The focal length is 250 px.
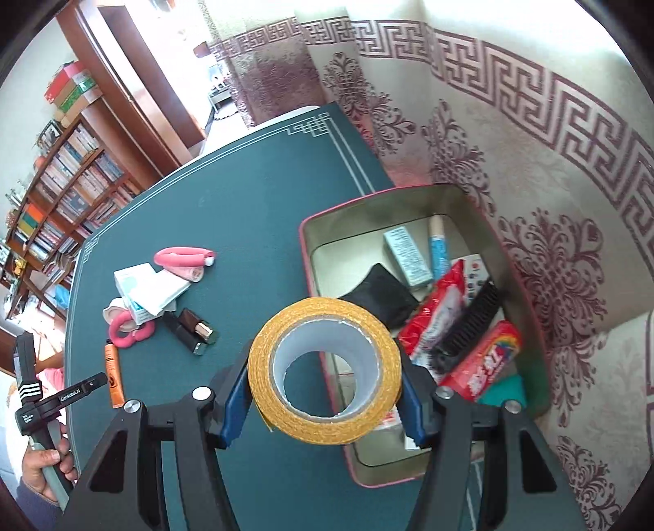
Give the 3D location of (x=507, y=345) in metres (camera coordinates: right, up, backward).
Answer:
(0.148, -0.052, -0.157)

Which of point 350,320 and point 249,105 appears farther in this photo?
point 249,105

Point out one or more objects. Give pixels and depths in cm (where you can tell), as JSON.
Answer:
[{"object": "mat", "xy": [229, 212], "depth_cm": 35.5}, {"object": "small pale box", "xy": [406, 257], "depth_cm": 23.6}, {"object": "black comb", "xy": [470, 322], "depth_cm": 18.4}, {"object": "dark pouch", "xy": [380, 294], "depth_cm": 21.3}, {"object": "tin", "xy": [323, 228], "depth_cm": 25.9}, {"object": "yellow tape roll", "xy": [323, 367]}]

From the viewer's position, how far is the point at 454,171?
0.211m

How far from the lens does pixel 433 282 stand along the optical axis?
0.233m

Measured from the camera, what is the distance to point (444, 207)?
25.7cm

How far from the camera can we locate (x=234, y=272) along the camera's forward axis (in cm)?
30.8

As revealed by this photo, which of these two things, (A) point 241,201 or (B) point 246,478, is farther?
(A) point 241,201

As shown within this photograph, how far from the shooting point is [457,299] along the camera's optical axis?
0.620 feet

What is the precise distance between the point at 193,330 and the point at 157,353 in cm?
9.0

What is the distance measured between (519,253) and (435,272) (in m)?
0.088

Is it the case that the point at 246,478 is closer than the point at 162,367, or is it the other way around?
the point at 246,478

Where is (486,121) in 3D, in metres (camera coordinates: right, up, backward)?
(0.119, 0.116, -0.126)

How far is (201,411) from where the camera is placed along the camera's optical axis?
63 mm

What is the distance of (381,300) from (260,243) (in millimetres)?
180

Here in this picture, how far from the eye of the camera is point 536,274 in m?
0.160

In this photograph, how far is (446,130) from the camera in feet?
0.593

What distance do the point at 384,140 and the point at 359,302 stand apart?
234 millimetres
